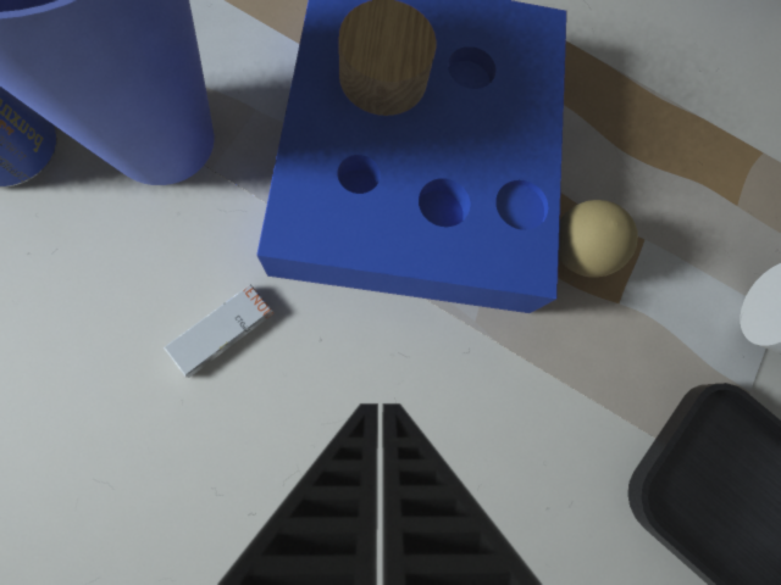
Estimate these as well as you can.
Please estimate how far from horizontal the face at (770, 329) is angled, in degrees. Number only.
90
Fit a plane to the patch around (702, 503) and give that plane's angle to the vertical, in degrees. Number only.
90
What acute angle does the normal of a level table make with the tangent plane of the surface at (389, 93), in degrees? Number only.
0
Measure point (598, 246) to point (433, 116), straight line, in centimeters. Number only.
11.1
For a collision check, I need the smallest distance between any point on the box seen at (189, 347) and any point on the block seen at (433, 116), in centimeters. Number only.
1.0
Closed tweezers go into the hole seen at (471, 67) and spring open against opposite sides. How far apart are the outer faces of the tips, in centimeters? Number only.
2.8
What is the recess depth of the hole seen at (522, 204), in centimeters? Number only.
0.5
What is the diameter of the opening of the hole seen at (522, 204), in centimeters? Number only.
2.8
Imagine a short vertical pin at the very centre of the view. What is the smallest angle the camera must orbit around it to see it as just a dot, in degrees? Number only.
15
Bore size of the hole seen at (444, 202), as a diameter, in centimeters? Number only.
2.7
